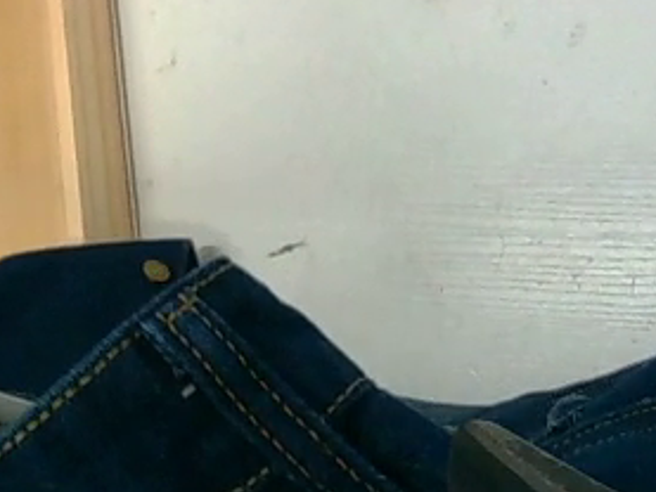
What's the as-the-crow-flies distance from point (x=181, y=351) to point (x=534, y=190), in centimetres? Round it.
36 centimeters

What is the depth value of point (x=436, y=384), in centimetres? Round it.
52 centimeters

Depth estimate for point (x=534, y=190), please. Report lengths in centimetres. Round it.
50 centimeters

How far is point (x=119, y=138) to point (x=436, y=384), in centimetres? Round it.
30 centimeters

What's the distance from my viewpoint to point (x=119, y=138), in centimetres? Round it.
66 centimeters

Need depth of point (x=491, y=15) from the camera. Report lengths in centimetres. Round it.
52 centimeters

